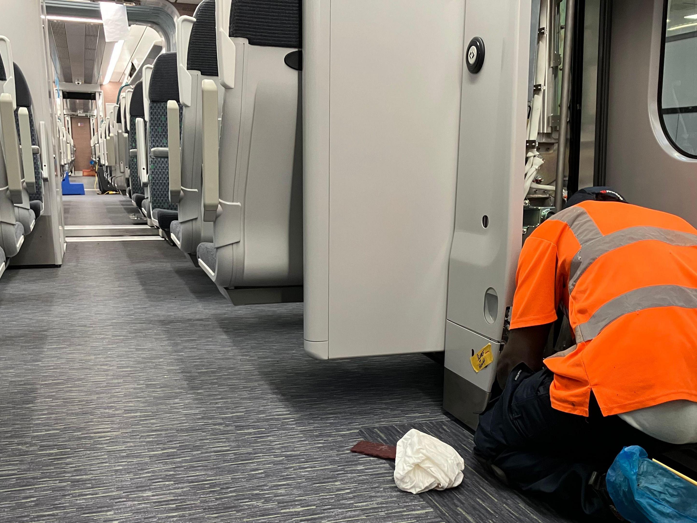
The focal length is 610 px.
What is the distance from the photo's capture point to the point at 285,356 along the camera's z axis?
9.59 ft

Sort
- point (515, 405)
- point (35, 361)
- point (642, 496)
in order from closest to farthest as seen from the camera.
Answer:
point (642, 496)
point (515, 405)
point (35, 361)

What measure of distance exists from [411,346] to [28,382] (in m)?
1.56

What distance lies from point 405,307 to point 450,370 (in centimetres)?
29

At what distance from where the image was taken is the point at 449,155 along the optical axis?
2109 millimetres

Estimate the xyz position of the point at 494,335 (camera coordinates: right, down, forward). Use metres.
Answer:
(0.46, 0.23, 1.92)

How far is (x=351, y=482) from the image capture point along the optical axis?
67.3 inches

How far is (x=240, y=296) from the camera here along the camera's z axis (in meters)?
2.71

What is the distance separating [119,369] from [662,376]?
7.14ft

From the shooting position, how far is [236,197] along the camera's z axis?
8.28 ft

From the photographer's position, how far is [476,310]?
2014 mm

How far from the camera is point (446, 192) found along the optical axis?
6.97ft

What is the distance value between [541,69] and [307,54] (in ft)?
3.05

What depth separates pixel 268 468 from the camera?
179cm

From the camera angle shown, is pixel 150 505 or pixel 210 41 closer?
pixel 150 505

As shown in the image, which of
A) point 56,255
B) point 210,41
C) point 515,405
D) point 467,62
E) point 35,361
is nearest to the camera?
point 515,405

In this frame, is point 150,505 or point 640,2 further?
point 640,2

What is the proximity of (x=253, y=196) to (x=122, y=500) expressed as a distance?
1.30 metres

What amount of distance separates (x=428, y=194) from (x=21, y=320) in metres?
2.61

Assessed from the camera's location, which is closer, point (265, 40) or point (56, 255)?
point (265, 40)

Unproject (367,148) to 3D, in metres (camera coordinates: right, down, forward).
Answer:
(0.06, -0.37, 2.01)

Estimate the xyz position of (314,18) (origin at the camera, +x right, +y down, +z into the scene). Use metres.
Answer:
(-0.11, -0.75, 1.90)

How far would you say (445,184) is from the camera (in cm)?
212
